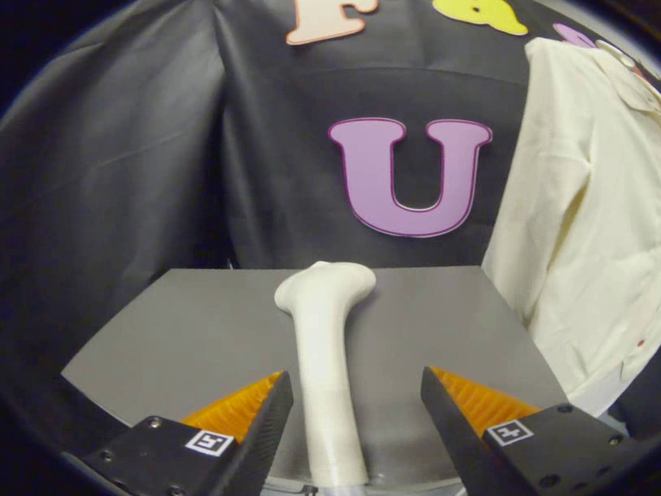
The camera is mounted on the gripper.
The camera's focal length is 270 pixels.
Q: From where this photo was taken, how far away is point <171, 424> (inches)? Just the number.
A: 2.7
Q: How far away does point <468, 341> sit from the point where this was shot (inches)? Just the number.
A: 8.6
Q: Of point <361, 439> and point <351, 107>, which has the smaller depth?
A: point <361, 439>
Q: checking depth order, point <355, 358> or point <325, 254> nearer the camera?
A: point <355, 358>
